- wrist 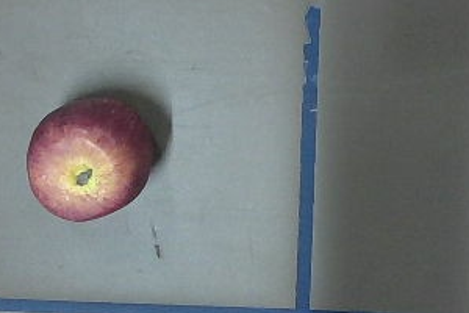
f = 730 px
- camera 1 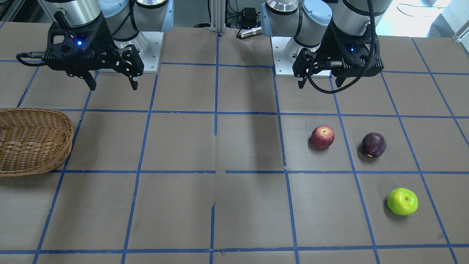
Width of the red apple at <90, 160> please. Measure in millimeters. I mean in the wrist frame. It measures about 79 millimeters.
